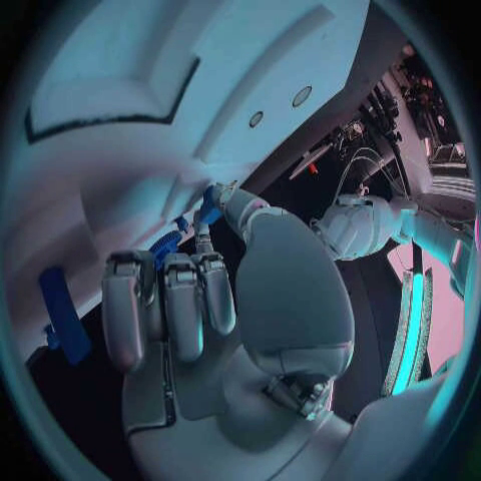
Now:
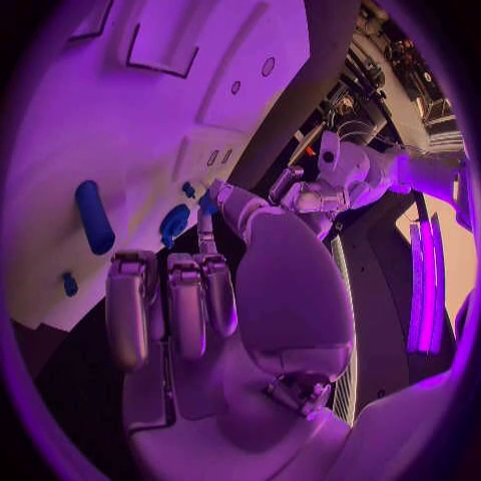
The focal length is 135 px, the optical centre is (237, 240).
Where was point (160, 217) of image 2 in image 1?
[148, 246]
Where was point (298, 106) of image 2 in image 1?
[313, 133]
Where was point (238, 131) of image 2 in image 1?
[247, 163]
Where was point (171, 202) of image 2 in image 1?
[161, 233]
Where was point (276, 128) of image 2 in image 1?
[286, 153]
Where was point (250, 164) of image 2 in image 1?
[252, 185]
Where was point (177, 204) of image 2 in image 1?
[168, 232]
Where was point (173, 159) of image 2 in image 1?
[163, 199]
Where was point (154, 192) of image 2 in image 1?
[140, 231]
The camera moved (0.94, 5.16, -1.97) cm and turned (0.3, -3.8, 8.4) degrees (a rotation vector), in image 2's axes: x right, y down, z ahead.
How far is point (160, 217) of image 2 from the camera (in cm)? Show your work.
In image 1: (148, 246)
Lens distortion: too large to triangulate
Depth by eye ≈ 18.6 cm
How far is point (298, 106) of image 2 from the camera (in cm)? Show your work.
In image 1: (313, 133)
Lens distortion: too large to triangulate
Depth by eye ≈ 27.4 cm
